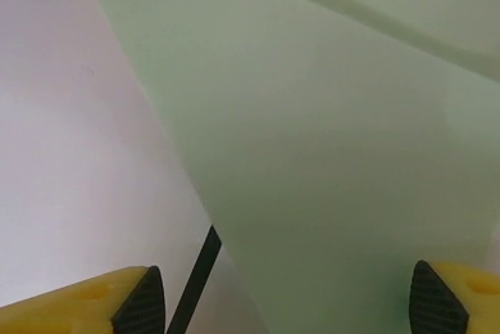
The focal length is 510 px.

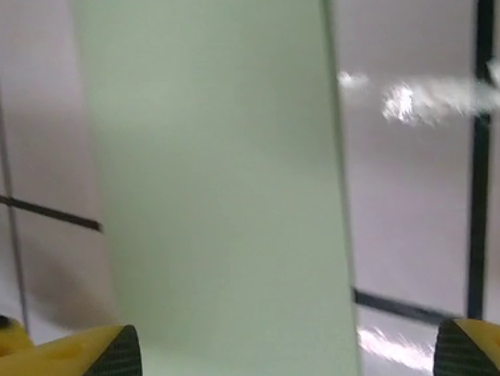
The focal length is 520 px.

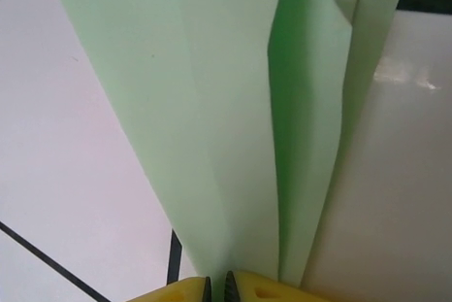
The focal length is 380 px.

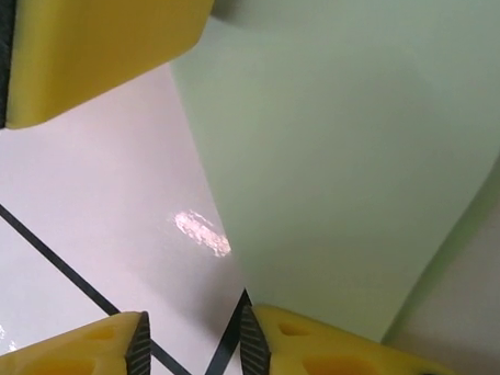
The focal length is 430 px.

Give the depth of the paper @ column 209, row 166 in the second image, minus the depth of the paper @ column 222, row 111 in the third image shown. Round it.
7 centimetres
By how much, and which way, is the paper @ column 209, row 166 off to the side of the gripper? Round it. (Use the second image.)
2 centimetres left
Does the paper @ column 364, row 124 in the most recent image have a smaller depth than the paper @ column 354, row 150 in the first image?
Yes
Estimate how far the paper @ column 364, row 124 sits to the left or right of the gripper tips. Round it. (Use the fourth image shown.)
3 centimetres right
